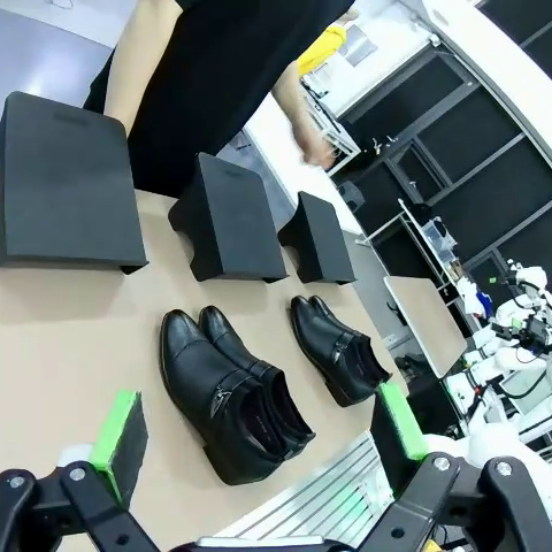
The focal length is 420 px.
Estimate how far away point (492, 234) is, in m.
4.137
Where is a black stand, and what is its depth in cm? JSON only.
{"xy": [312, 232], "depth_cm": 106.3}
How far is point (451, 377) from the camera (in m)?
2.003
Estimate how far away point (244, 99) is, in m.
0.783
